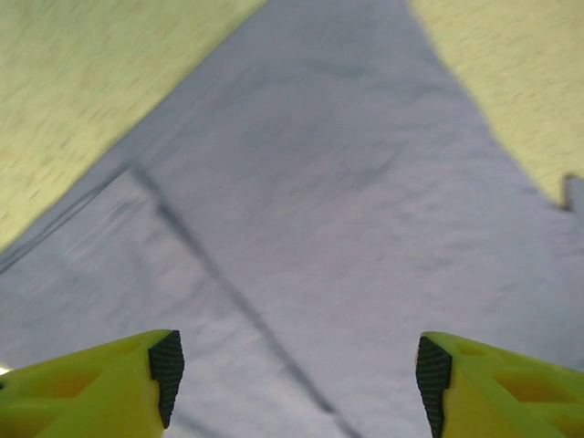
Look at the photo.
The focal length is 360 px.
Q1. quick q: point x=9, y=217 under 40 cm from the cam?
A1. Yes

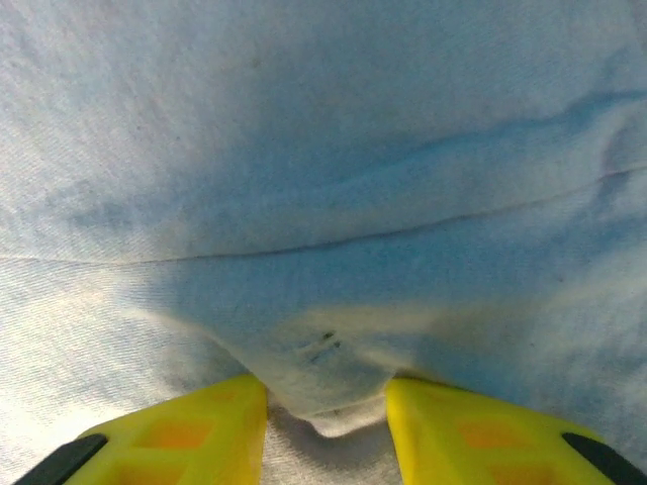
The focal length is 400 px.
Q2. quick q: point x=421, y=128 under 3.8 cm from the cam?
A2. No

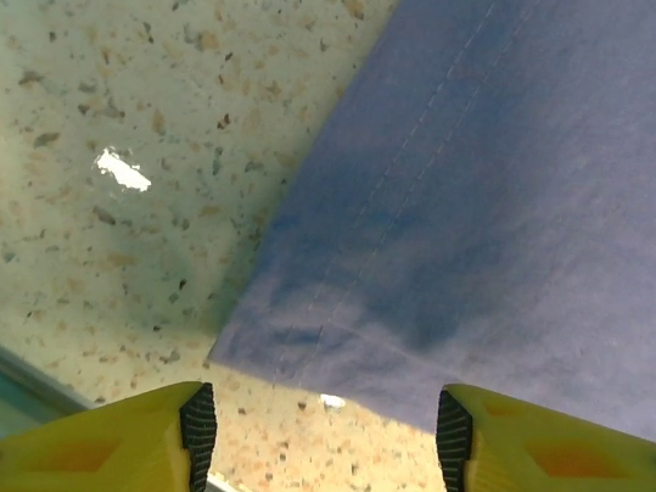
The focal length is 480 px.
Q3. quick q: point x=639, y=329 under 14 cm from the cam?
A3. Yes

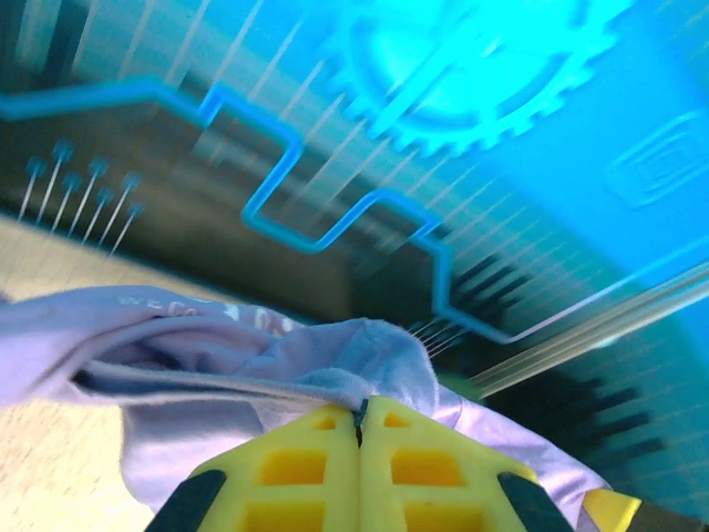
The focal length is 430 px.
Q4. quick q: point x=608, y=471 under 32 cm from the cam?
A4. No

